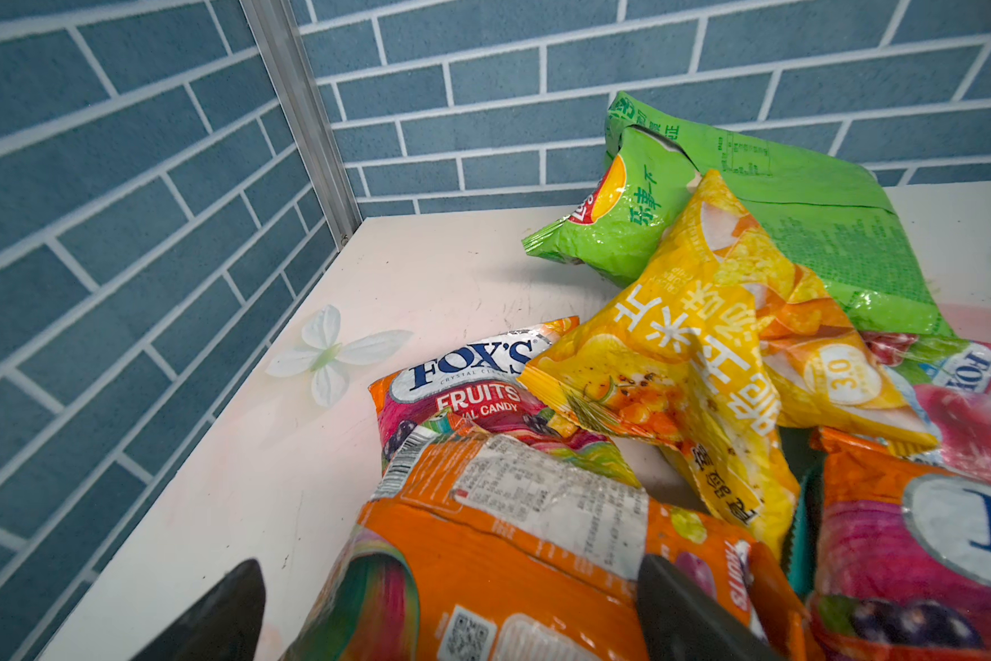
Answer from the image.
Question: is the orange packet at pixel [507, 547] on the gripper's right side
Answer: Yes.

